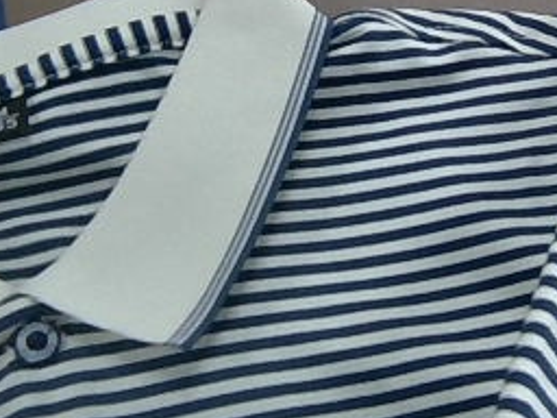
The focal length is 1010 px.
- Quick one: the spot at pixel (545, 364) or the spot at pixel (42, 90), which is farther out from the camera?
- the spot at pixel (42, 90)
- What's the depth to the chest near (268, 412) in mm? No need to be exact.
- ~259 mm
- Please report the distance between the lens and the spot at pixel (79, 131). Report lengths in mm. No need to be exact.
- ~290 mm
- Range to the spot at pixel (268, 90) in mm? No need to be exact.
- ~283 mm
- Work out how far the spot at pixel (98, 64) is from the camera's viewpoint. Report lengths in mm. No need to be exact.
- ~295 mm
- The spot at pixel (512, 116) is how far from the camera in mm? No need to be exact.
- ~283 mm
